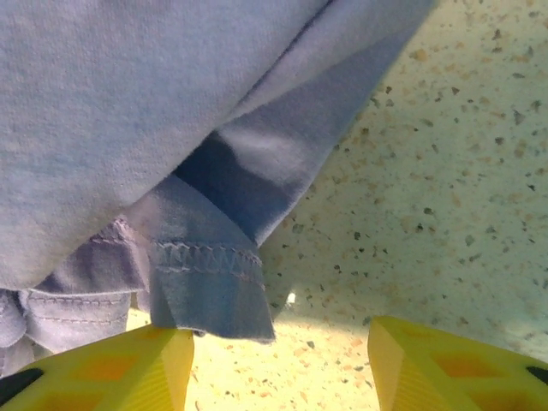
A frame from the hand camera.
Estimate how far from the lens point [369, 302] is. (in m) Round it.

around 0.10 metres

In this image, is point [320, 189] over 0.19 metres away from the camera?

no

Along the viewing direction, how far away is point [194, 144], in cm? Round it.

around 8 centimetres

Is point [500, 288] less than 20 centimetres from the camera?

yes

